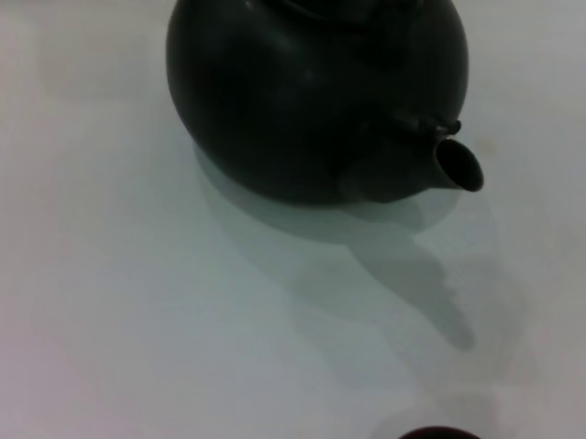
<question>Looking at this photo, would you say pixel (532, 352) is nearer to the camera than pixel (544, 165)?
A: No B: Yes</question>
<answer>B</answer>
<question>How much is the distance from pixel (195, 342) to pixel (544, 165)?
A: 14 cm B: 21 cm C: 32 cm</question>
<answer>B</answer>
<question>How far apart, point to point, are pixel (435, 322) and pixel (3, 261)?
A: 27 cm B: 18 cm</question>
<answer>B</answer>
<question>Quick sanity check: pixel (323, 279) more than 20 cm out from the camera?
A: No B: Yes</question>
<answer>B</answer>
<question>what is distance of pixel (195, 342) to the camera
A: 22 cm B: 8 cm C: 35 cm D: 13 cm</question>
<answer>A</answer>
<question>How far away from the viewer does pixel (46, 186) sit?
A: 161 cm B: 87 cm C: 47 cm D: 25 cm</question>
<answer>D</answer>
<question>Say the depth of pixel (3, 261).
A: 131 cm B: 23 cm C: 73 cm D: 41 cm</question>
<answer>B</answer>
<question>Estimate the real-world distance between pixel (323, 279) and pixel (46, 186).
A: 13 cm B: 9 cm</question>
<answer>A</answer>
